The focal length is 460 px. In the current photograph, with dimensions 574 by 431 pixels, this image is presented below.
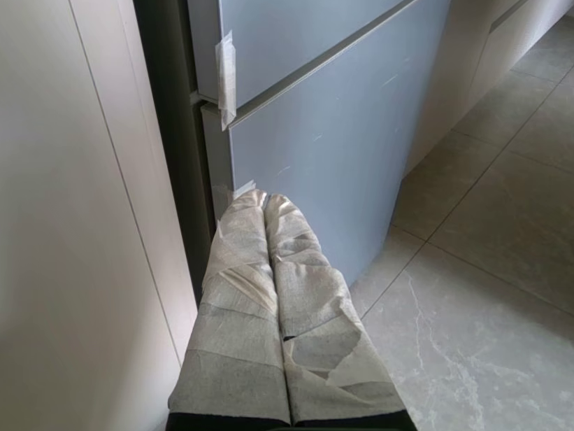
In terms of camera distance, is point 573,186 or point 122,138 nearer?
point 122,138

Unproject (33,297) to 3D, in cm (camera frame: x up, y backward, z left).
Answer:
(-8.9, -46.4, 27.5)

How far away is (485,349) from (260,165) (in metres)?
0.899

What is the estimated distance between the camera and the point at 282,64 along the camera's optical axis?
21.19 inches

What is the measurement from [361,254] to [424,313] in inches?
9.72

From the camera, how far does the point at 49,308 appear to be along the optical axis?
0.492 metres

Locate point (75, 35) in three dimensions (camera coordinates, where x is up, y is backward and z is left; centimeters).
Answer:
(15.5, -37.7, 18.1)

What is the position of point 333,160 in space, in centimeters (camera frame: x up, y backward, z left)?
(9.0, -77.4, -7.1)

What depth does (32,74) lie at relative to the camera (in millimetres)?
358

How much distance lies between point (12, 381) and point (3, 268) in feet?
0.557

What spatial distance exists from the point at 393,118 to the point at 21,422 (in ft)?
2.619

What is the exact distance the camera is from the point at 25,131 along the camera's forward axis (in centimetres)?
37.3

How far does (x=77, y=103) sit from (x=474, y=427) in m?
1.071

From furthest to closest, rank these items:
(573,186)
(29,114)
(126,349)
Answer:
(573,186) → (126,349) → (29,114)

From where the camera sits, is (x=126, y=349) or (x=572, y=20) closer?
(x=126, y=349)

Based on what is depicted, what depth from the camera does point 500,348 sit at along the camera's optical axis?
1.211 m

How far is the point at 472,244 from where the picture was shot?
1442 mm

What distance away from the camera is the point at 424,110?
1334mm

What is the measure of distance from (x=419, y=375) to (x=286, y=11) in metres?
0.940

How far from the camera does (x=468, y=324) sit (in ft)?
4.115

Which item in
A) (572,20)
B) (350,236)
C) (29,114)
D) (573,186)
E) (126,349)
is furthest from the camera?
(572,20)

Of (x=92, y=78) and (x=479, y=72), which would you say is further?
(x=479, y=72)

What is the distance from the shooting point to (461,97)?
5.265 ft
